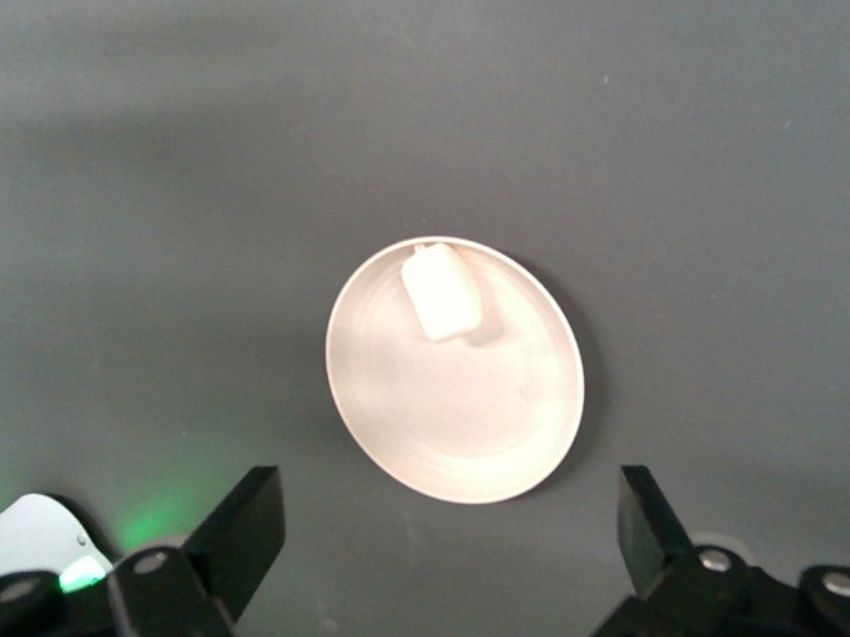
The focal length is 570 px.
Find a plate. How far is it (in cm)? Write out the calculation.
Pixel: (470, 416)
Opposite edges: (356, 271), (553, 469)
Apparent size = √((553 - 356)² + (469 - 271)²) = 279 px
Real size ≈ 19.7 cm
Depth = focal length × real size / apparent size = 570 × 19.7 / 279 = 40.2 cm
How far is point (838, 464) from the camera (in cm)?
36.0
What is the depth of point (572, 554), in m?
0.434
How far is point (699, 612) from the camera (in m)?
0.091
